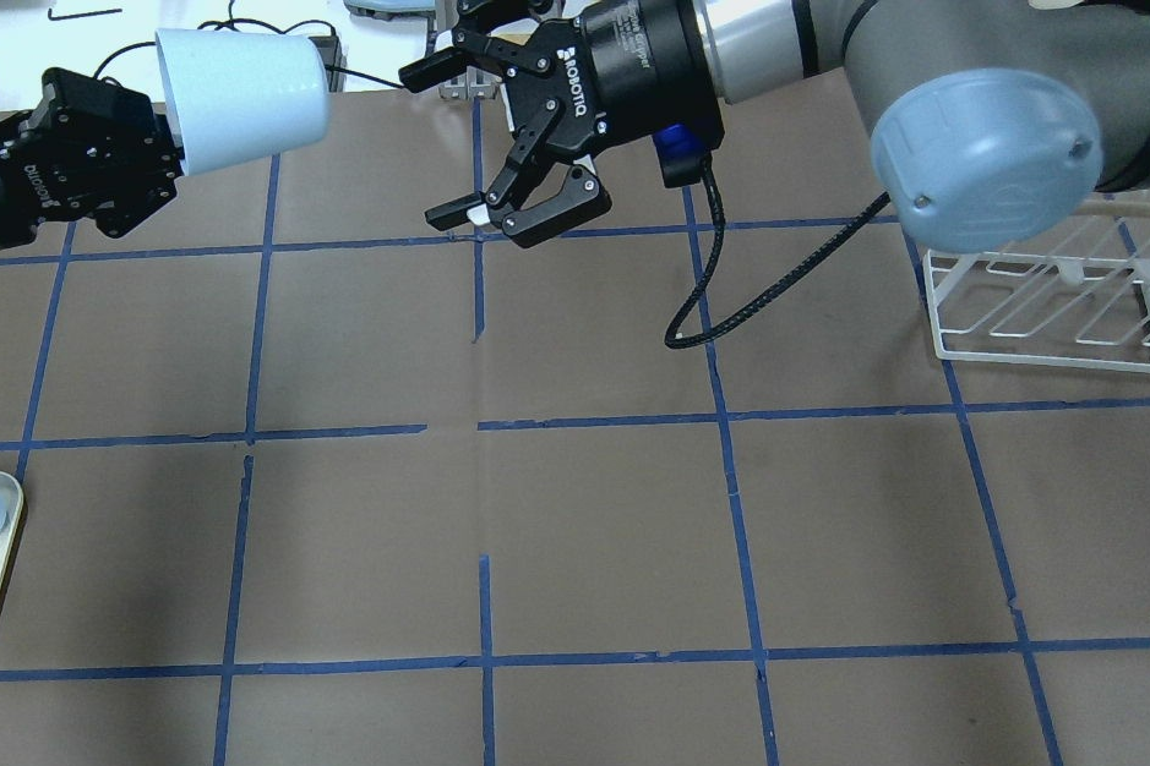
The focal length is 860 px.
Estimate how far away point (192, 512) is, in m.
0.86
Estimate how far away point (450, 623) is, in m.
0.80
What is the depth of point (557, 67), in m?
0.47
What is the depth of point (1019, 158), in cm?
32.7
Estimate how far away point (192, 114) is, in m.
0.45
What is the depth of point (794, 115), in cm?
102.6
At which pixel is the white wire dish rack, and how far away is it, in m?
(1055, 306), 0.852 m
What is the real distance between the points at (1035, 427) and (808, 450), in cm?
22.6
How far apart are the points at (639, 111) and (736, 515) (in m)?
0.48
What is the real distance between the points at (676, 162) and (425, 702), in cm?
50.6
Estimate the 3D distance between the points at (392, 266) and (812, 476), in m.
0.50
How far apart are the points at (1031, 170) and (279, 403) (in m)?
0.71
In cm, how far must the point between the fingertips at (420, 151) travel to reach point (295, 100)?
8.2
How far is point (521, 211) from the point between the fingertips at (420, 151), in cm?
8.6
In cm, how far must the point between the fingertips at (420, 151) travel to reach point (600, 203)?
11.9
